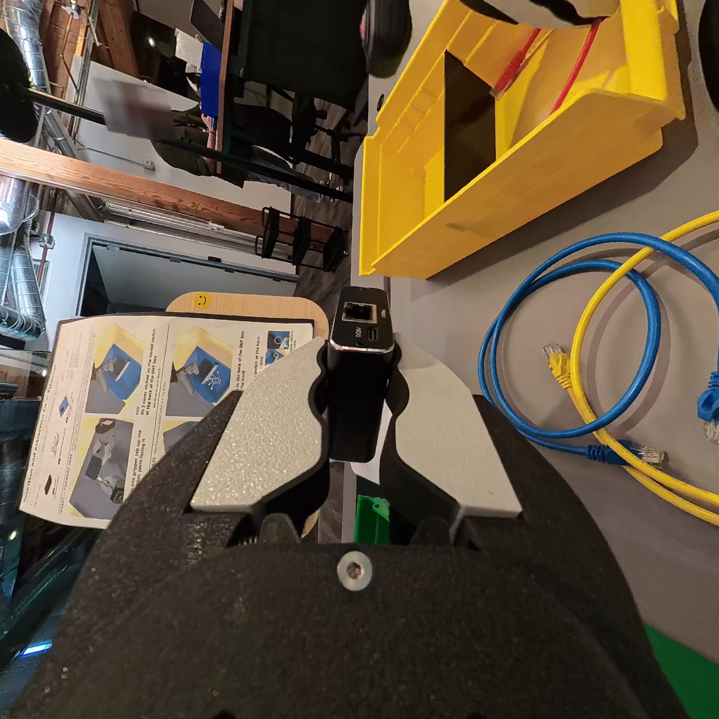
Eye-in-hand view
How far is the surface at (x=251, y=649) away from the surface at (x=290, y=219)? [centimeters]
roughly 318.7 centimeters
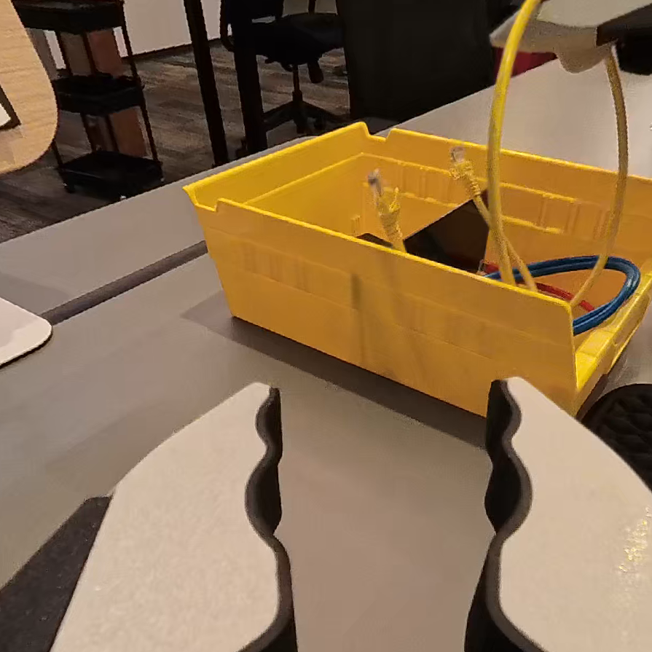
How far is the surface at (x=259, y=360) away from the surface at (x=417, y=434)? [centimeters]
roughly 13.7 centimeters
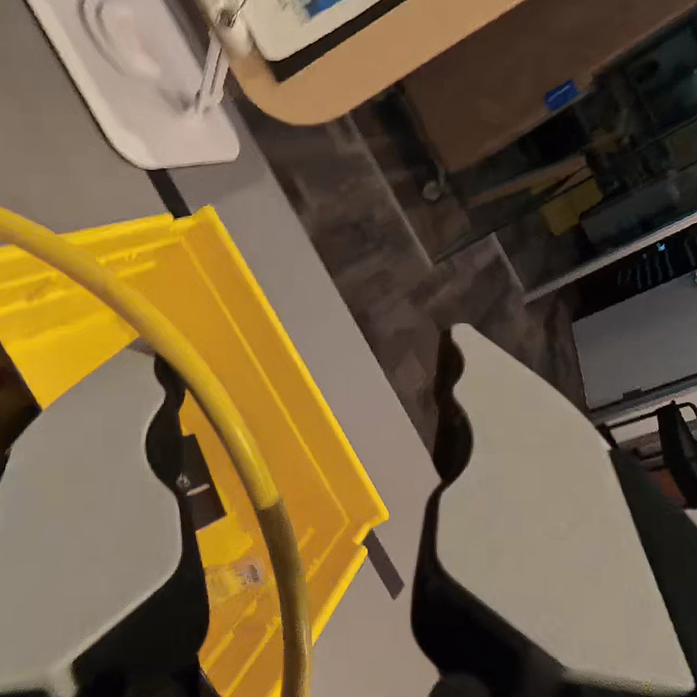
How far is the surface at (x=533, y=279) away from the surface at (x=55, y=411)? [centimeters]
roughly 439.3 centimeters
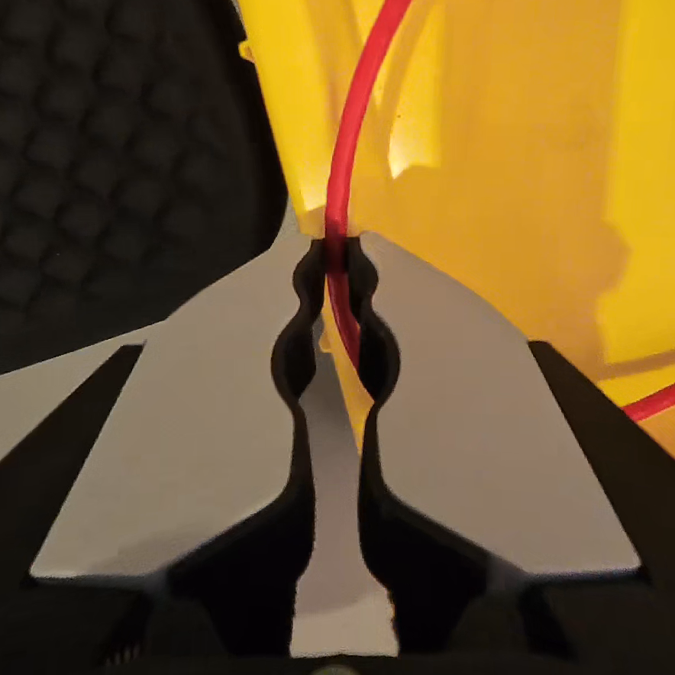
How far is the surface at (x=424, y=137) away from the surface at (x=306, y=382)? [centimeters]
roughly 10.1 centimeters
